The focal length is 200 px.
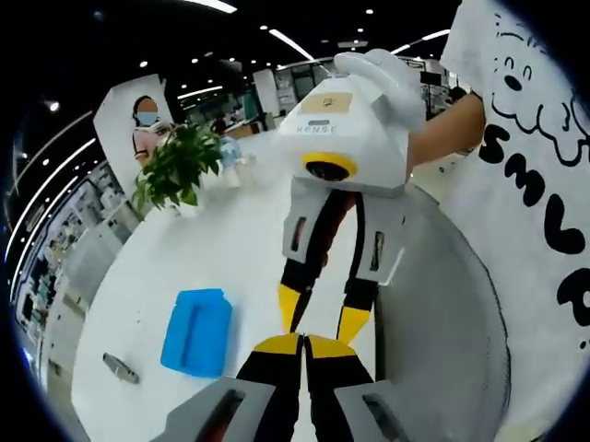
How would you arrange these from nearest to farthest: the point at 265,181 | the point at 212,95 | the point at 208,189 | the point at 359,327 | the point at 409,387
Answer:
1. the point at 359,327
2. the point at 409,387
3. the point at 265,181
4. the point at 208,189
5. the point at 212,95

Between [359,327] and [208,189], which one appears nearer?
[359,327]

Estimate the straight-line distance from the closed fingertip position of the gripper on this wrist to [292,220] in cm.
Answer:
8.2

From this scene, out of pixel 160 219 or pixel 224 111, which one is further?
pixel 224 111

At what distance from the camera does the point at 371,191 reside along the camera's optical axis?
0.116m

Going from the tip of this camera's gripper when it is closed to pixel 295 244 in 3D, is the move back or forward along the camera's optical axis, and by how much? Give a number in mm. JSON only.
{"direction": "forward", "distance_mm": 34}

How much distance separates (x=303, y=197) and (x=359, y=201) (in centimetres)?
4.1

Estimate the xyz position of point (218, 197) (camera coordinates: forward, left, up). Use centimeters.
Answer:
(72.2, 35.3, 16.8)

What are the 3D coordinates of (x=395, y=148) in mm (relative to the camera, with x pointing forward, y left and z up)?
(74, -40, 40)

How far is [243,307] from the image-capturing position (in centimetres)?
35.3

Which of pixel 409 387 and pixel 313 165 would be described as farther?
pixel 409 387

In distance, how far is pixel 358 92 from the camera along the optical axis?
65 mm

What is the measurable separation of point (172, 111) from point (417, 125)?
4420mm

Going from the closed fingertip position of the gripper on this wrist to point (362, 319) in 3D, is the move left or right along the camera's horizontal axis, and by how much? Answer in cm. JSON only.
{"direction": "right", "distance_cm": 3.7}

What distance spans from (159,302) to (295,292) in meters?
0.483

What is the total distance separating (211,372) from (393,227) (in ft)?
1.060

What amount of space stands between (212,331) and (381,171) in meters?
0.387

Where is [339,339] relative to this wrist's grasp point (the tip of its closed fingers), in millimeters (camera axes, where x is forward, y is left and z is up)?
(19, -23, -19)

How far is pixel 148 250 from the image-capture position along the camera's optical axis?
0.592 m

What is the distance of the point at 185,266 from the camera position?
0.473 m

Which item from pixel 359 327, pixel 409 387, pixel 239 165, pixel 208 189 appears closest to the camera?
pixel 359 327

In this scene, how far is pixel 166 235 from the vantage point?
0.629 meters

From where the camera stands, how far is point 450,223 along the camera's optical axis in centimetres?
21.1

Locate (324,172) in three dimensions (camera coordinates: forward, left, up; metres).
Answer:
(0.087, -0.009, 0.031)

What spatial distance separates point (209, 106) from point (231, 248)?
5.369 metres

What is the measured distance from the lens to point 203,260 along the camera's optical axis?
47.7cm

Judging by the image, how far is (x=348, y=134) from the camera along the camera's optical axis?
6.7 cm
